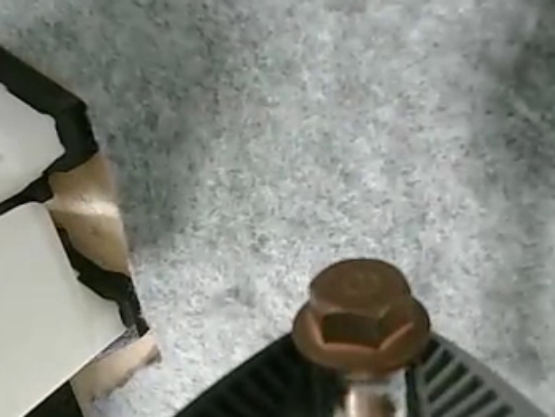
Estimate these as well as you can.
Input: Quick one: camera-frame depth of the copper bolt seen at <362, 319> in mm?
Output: 111 millimeters
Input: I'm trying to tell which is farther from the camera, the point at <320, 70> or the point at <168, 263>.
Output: the point at <168, 263>
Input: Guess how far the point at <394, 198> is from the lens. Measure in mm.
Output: 150 millimeters
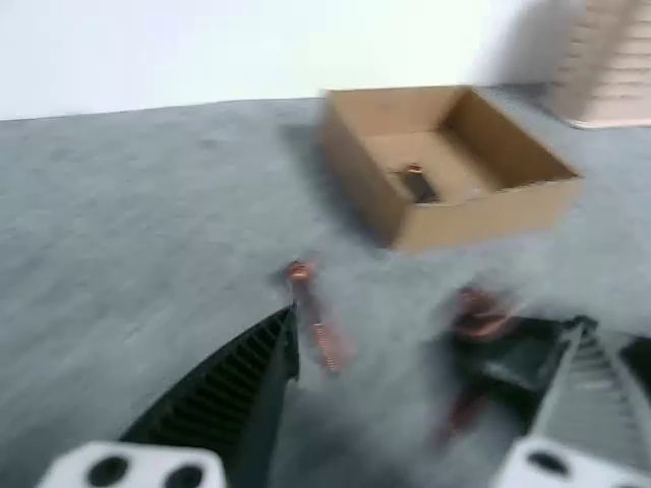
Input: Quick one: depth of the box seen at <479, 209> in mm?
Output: 320 millimeters
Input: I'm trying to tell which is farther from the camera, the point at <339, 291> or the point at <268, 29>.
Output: the point at <268, 29>
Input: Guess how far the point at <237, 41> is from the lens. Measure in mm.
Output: 448 millimeters
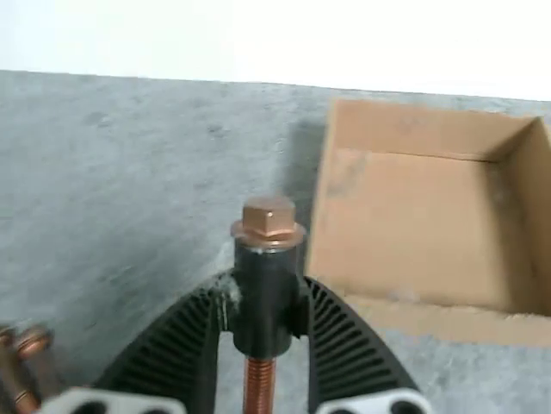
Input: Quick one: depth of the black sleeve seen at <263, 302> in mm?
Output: 108 millimeters
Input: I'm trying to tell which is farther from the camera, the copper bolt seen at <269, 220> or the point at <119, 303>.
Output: the point at <119, 303>
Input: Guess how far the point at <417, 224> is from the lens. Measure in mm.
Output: 298 millimeters
